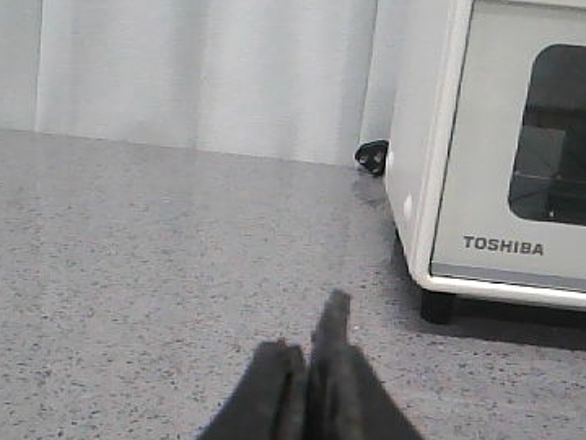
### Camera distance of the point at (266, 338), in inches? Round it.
~16 inches

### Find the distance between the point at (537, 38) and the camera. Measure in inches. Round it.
~15 inches

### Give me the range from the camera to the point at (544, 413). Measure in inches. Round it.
~14 inches

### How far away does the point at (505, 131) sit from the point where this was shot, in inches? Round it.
~15 inches

